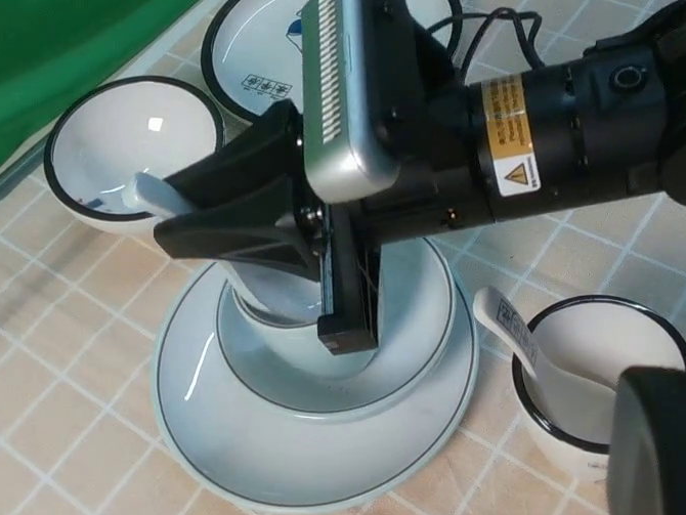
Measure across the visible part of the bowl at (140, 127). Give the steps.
Actual size ≈ 11.2 cm
Edges: (72, 213), (182, 82)
Size in the image = √((182 - 72)² + (213 - 82)²) = 171 px
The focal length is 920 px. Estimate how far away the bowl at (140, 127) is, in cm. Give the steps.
Distance = focal length × actual size / size in the image = 920 × 11.2 / 171 = 60.3 cm
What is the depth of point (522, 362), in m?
0.42
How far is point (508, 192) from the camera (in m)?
0.35
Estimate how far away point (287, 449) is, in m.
0.48
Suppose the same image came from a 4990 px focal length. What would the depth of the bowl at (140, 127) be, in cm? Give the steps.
Distance = focal length × actual size / size in the image = 4990 × 11.2 / 171 = 326.8 cm
